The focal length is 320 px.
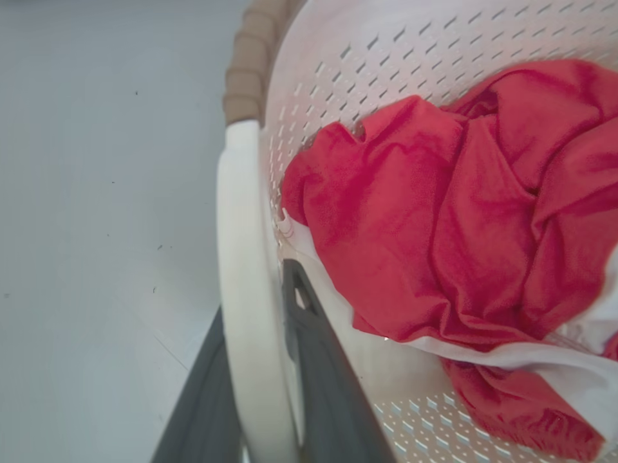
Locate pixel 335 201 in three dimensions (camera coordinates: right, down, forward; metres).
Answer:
(0.016, -0.019, 0.205)

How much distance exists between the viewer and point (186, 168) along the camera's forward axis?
0.701 feet

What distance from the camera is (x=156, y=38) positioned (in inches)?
8.29

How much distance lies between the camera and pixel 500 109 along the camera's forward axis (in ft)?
0.607

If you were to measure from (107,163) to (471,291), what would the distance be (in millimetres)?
246

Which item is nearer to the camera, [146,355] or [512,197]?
[512,197]

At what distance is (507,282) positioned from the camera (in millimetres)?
180

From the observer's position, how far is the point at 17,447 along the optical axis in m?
0.195

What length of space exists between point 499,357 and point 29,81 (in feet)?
1.118

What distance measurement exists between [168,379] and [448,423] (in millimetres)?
177

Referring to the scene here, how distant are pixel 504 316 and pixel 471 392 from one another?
0.147 feet

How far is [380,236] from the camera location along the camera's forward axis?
0.201 metres

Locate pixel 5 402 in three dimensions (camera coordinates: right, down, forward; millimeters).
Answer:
(-210, 121, 194)

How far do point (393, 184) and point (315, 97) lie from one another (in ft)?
0.266

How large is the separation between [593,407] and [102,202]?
0.948 feet

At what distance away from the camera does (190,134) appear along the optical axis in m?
0.214

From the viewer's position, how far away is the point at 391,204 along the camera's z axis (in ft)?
0.662

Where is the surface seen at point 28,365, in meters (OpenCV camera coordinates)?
(-0.194, 0.094, 0.197)

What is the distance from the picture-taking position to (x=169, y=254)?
0.696 feet
